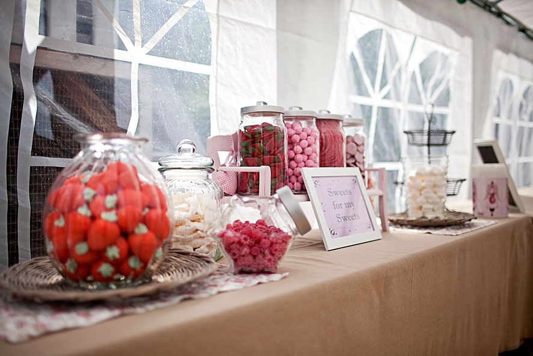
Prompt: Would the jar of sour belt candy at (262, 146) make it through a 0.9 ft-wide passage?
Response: Yes

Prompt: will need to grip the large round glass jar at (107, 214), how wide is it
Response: roughly 0.8 ft

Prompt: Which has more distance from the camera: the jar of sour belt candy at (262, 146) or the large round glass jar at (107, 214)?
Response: I'd go with the jar of sour belt candy.

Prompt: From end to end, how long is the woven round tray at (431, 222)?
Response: around 0.9 ft

